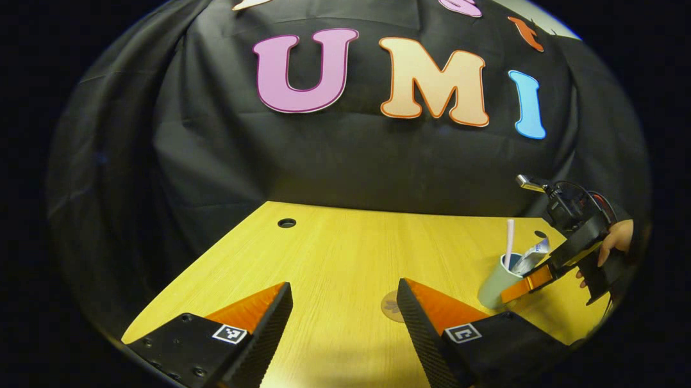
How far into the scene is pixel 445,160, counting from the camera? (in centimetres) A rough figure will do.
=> ~56 centimetres
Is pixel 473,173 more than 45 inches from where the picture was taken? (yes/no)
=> no
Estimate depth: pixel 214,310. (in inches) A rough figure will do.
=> ~10 inches
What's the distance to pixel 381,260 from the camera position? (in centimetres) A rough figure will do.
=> ~43 centimetres
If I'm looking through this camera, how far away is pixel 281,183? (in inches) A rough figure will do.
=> ~25 inches
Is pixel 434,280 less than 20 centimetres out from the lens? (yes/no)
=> no
